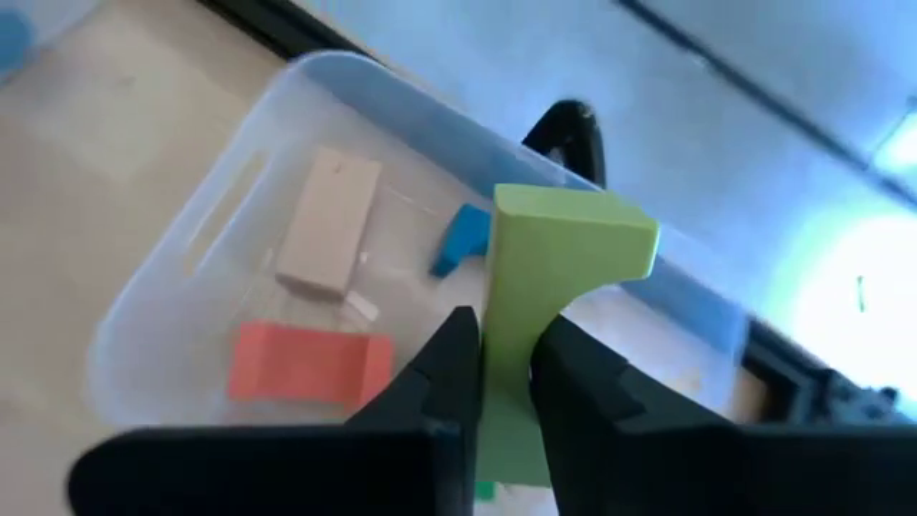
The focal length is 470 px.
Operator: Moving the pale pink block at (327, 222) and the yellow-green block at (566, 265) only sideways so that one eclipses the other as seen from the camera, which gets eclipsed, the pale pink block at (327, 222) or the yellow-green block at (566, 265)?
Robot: The pale pink block.
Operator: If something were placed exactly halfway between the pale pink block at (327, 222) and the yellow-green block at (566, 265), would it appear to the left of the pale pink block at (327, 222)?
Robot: No.
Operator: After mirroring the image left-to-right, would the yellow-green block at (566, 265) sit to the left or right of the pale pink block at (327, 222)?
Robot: Left.
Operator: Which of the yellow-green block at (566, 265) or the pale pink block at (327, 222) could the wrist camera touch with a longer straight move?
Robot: The pale pink block.
